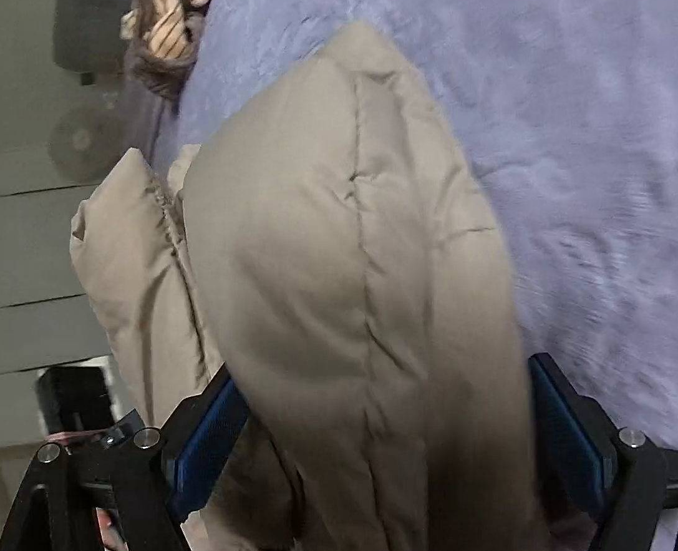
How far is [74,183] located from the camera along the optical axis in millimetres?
1938

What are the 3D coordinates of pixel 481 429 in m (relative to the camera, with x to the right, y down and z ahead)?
(0.037, 0.042, 0.092)

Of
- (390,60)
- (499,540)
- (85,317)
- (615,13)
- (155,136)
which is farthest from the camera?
(85,317)

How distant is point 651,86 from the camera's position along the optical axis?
2.13 inches

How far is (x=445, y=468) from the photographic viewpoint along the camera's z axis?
96mm

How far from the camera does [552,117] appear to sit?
7.8cm

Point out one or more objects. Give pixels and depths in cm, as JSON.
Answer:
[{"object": "bedspread", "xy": [647, 80], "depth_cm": 5.4}, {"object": "jacket", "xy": [349, 268], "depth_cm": 9.5}]

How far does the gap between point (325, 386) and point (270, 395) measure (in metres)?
0.016

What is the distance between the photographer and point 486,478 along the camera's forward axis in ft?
0.294

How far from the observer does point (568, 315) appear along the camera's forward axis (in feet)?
0.267

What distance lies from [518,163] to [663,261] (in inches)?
1.80

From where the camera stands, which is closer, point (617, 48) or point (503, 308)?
point (617, 48)

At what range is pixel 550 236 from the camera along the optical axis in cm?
8.4

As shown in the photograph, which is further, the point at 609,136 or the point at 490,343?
the point at 490,343

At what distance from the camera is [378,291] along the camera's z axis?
3.73 inches

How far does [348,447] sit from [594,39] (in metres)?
0.123

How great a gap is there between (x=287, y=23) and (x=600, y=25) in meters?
0.185

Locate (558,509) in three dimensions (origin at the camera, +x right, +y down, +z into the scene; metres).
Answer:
(0.063, 0.074, 0.086)
